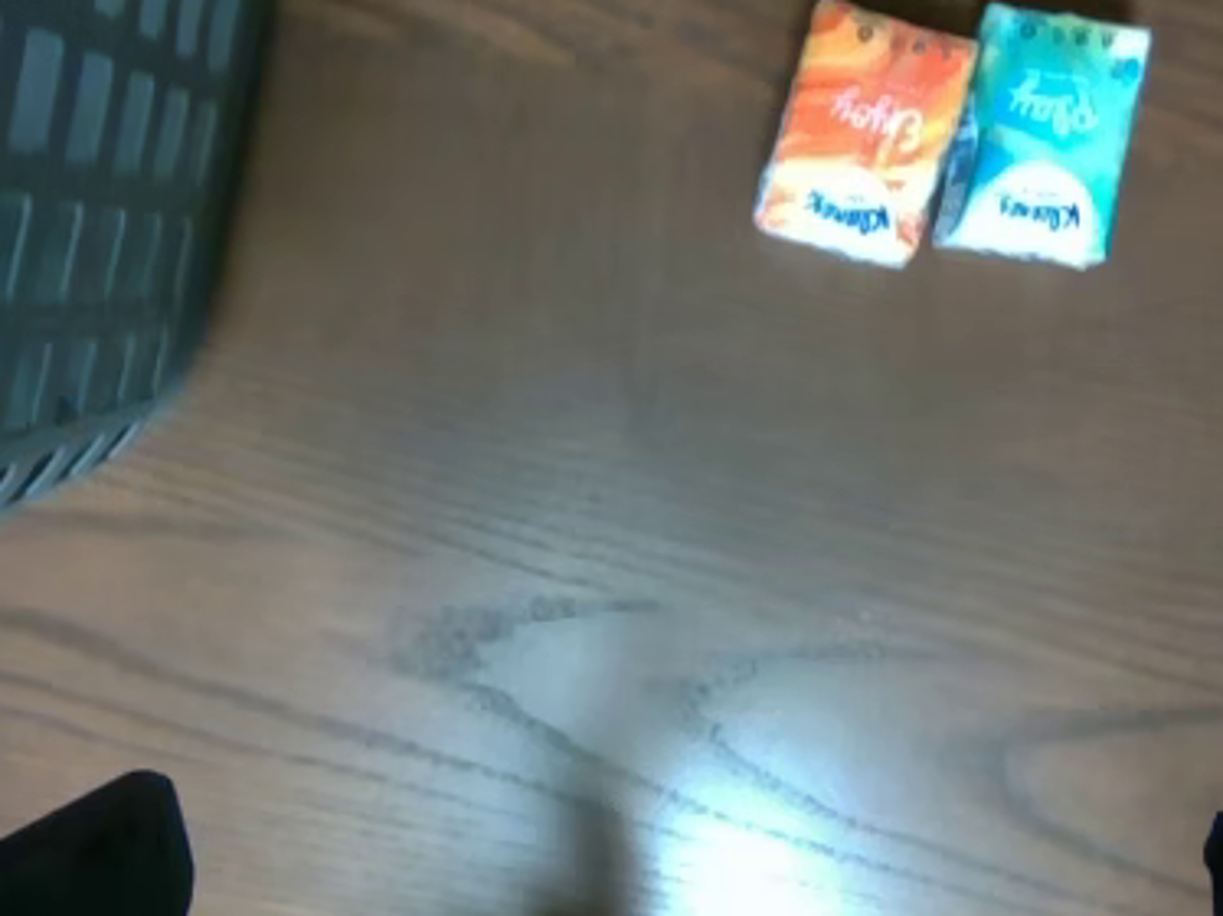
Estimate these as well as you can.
- Would you say the teal packet near (1031, 181) is wider than 4 centimetres?
- Yes
- How wide must the gripper open to fit around the orange packet near (881, 86)?
- About 5.0 centimetres
- From the orange packet near (881, 86), how far is the teal packet near (1031, 181)?
- About 5.5 centimetres
